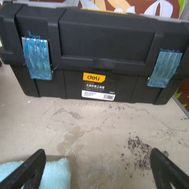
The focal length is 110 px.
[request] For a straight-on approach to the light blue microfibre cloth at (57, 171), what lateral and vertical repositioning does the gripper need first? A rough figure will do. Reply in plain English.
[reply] Centering the claw on the light blue microfibre cloth at (57, 171) means moving it 0.05 m left and 0.07 m down.
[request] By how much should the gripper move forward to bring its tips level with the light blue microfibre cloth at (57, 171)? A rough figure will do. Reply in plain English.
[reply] The gripper's remaining advance to be level with the light blue microfibre cloth at (57, 171) is 0.02 m.
